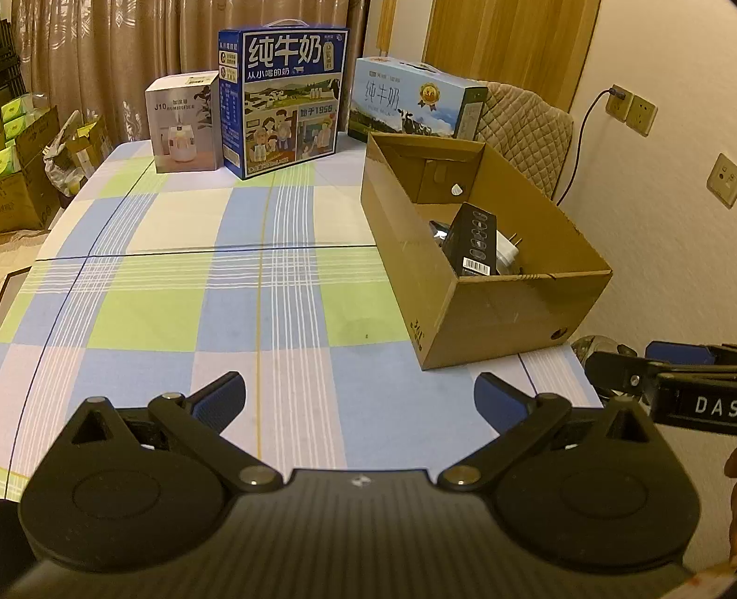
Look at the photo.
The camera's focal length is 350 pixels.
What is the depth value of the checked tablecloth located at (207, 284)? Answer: 16 inches.
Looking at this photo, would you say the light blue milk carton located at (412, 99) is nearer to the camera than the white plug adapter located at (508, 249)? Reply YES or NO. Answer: NO.
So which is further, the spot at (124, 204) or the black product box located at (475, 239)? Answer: The spot at (124, 204).
